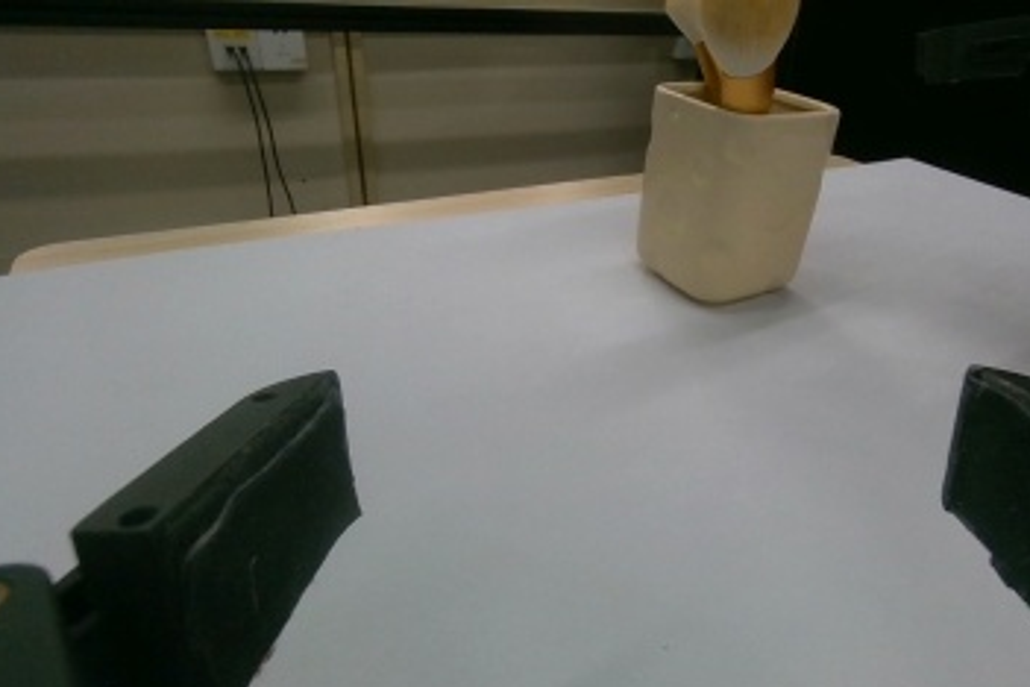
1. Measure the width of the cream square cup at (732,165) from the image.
approximately 98 millimeters
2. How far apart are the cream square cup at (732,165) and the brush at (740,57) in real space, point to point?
approximately 53 millimeters
